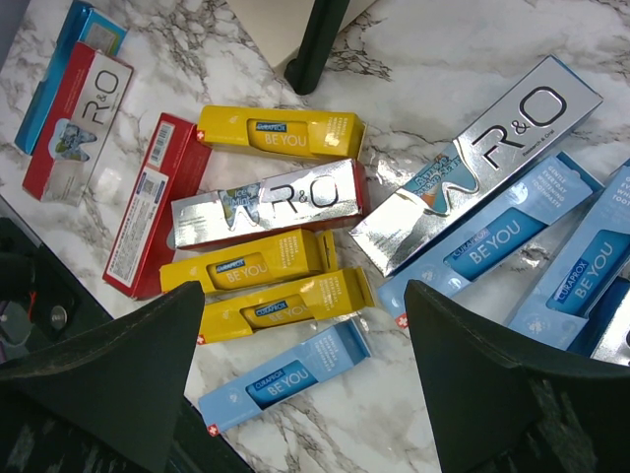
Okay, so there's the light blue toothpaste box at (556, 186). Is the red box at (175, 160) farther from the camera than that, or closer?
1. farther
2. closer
1
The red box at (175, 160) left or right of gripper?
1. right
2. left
2
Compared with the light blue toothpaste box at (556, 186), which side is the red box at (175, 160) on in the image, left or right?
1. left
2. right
1
